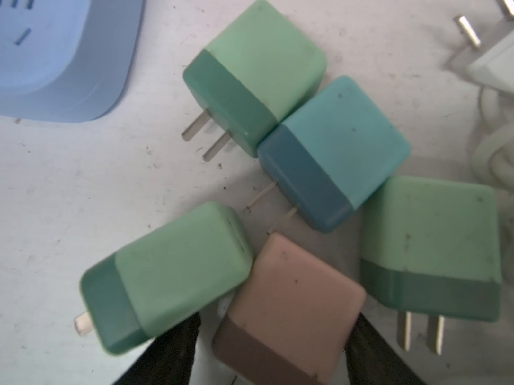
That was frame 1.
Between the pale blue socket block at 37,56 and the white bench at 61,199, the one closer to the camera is the pale blue socket block.
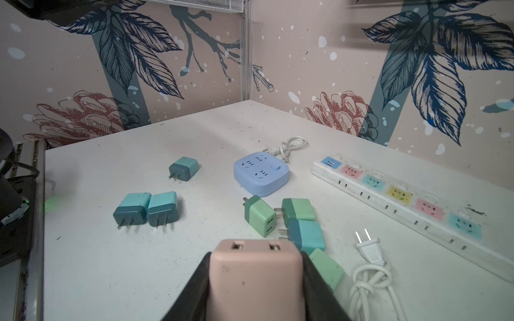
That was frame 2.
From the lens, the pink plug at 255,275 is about 7 cm away.
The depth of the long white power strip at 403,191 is 32 cm.
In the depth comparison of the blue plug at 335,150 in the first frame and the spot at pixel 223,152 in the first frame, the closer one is the blue plug at 335,150 in the first frame.
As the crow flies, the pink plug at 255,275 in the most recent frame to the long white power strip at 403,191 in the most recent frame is 37 cm.
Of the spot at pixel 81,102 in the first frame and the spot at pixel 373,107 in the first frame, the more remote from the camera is the spot at pixel 81,102 in the first frame.
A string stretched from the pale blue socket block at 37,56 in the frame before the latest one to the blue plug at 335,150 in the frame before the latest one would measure 12 cm.
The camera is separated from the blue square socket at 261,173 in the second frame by 35 cm.
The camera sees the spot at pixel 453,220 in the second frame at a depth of 27 cm.
